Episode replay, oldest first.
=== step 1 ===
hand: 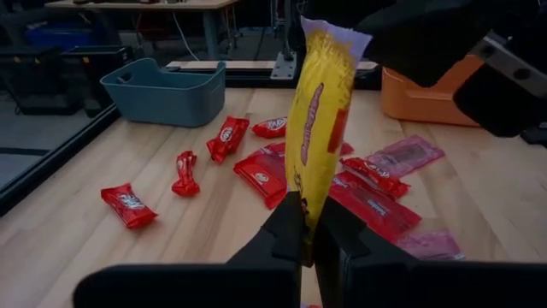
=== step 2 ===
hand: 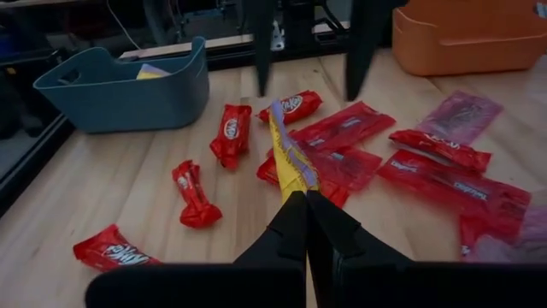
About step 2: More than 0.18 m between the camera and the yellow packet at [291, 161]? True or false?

False

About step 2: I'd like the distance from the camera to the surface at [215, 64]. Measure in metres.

0.50 m, roughly.

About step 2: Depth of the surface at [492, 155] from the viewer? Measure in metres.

Around 0.28 m.

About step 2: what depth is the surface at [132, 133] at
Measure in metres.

I'd say 0.38 m.

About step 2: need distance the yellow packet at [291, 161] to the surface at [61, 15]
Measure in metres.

3.65 m

